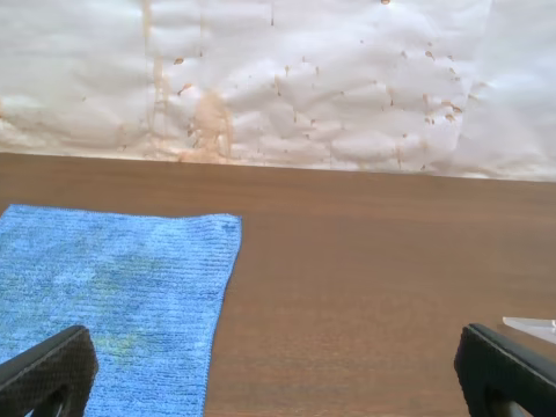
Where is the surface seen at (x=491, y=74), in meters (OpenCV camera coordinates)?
(0.314, -0.197, 0.558)

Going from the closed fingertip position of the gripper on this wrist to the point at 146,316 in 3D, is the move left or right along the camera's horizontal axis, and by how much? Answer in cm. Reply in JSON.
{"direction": "left", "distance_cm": 11.1}

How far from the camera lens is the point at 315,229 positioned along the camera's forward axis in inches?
18.21

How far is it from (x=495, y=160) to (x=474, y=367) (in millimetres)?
624

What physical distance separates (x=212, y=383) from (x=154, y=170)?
39.3 centimetres

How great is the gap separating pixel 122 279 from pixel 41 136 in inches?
15.61

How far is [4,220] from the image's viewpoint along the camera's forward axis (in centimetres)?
43.3

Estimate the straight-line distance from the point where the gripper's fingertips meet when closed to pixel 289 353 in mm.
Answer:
220

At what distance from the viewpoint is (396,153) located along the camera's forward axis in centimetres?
61.2

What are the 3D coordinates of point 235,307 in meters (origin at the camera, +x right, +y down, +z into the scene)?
(-0.039, 0.090, 0.341)

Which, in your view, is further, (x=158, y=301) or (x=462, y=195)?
(x=462, y=195)

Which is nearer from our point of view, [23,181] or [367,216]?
[367,216]

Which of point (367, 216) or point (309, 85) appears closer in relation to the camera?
point (367, 216)

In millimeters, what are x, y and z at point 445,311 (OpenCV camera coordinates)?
(156, 95, 353)

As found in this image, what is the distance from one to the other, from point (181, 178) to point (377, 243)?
0.30 meters

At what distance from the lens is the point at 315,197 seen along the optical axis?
53.7 cm

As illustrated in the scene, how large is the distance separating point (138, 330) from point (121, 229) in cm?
16.2

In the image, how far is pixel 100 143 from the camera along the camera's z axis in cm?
61.3

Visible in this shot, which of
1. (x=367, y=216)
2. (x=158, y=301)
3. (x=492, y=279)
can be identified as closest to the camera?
(x=158, y=301)

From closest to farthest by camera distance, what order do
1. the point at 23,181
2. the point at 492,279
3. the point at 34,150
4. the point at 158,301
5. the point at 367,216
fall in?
the point at 158,301 → the point at 492,279 → the point at 367,216 → the point at 23,181 → the point at 34,150

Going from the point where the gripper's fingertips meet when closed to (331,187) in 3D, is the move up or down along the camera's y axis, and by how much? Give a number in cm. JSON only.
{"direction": "up", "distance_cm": 6.8}

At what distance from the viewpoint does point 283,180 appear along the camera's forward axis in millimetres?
579

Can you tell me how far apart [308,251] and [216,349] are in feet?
0.53

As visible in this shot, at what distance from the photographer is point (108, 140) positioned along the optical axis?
2.007 feet

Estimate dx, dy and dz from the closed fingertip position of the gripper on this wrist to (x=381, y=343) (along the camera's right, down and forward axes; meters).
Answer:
(0.089, 0.077, 0.219)

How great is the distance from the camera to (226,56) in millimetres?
552

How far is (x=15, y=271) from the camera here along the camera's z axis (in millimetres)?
360
